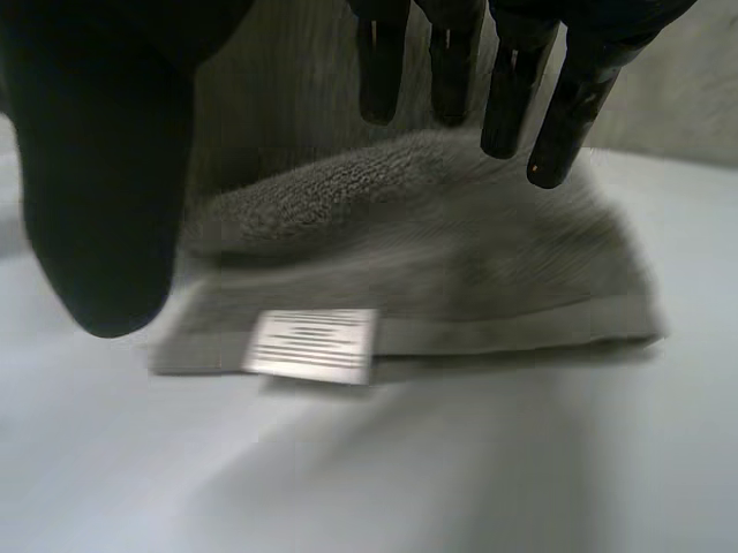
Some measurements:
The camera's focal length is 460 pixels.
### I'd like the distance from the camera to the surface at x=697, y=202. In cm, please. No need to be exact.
41 cm

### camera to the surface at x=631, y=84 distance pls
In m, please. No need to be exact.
0.56 m

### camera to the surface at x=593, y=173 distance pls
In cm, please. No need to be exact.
51 cm

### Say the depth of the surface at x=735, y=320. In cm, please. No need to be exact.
25 cm

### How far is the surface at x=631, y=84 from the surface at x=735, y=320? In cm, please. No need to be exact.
42 cm

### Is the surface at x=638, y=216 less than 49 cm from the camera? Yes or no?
yes

